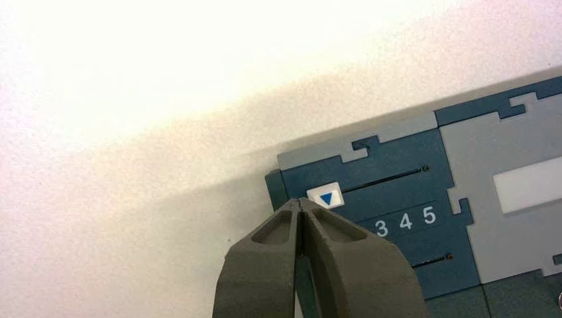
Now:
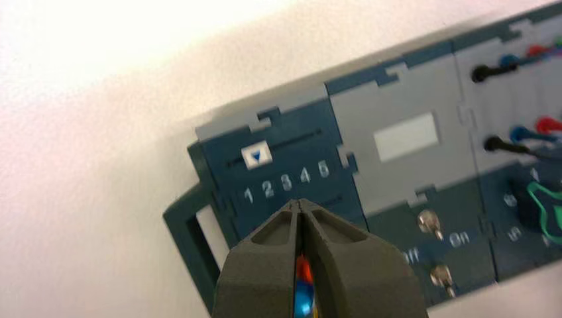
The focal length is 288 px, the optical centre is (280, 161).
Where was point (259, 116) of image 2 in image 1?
[354, 145]
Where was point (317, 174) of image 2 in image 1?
[421, 222]
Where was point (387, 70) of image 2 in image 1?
[512, 101]
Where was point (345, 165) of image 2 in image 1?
[457, 213]
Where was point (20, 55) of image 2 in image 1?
[99, 77]
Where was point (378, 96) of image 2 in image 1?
[500, 130]
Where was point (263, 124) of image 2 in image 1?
[358, 154]
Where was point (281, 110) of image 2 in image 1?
[381, 140]
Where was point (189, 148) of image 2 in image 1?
[267, 177]
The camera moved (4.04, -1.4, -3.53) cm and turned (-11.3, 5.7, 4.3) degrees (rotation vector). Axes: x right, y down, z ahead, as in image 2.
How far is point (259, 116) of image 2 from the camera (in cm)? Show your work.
Match in image 1: (354, 145)
Lens distortion: small
Corrected for the turn = (354, 145) rotated by (11.3, -5.7, -4.3) degrees = (322, 83)
Shift in x = 322 − 259 = 63 px
Pixels from centre = 322 − 280 = 42 px
Depth = (focal length × move right − pixels from centre × move ahead) ÷ shift = (288 × 4.04 − 42 × (-3.53)) ÷ 63 = (1163.52 − (-148.26)) ÷ 63 = 1311.78 ÷ 63 = 20.8 cm
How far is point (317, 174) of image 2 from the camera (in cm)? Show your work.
Match in image 1: (421, 222)
Lens distortion: small
Corrected for the turn = (421, 222) rotated by (11.3, -5.7, -4.3) degrees = (387, 154)
Shift in x = 387 − 317 = 70 px
Pixels from centre = 387 − 280 = 107 px
Depth = (focal length × move right − pixels from centre × move ahead) ÷ shift = (288 × 4.04 − 107 × (-3.53)) ÷ 70 = (1163.52 − (-377.71)) ÷ 70 = 1541.23 ÷ 70 = 22.0 cm
